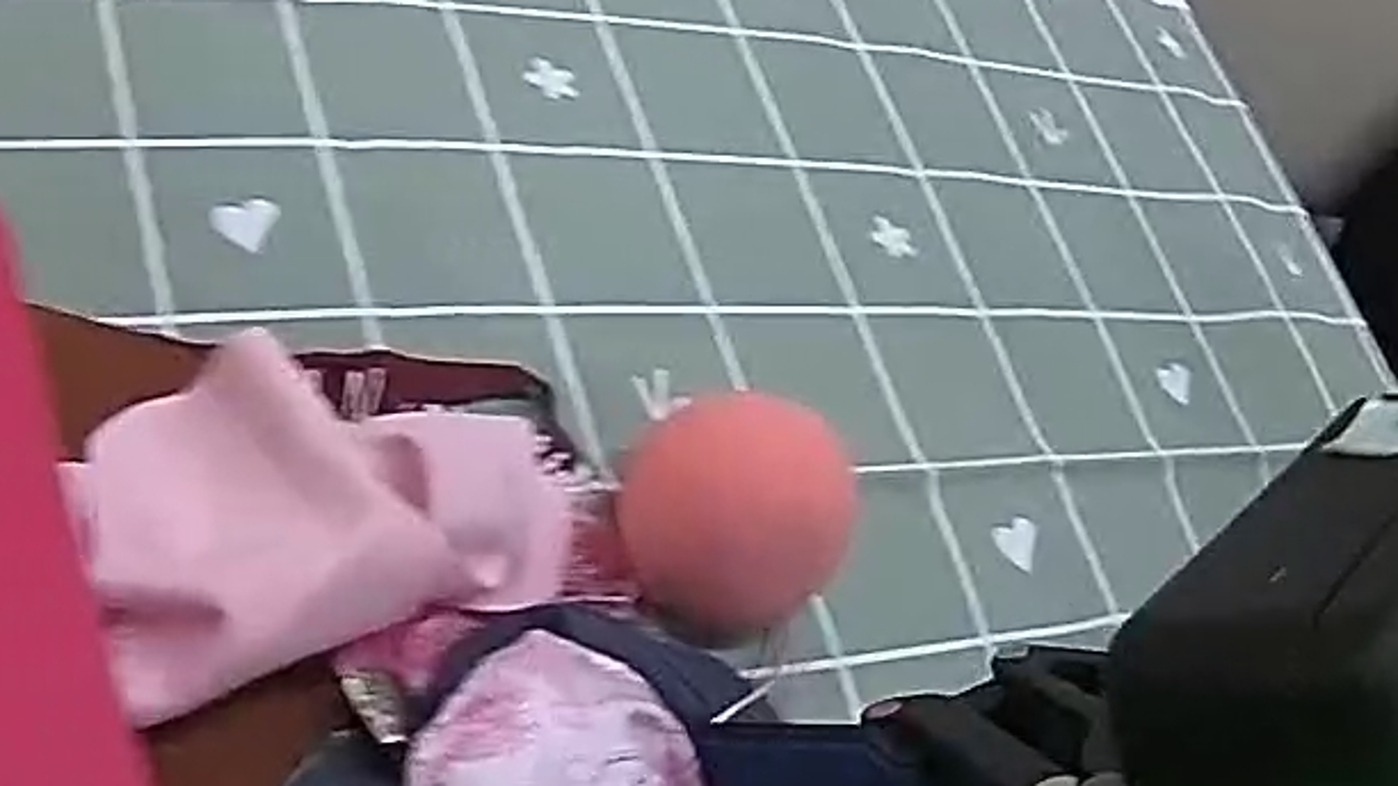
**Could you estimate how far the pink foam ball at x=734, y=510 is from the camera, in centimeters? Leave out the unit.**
34.8

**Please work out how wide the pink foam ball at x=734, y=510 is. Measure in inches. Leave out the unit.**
2.0

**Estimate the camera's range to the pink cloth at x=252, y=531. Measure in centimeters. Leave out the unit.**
31.0

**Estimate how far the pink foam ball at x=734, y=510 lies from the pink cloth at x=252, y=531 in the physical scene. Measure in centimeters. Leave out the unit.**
10.1

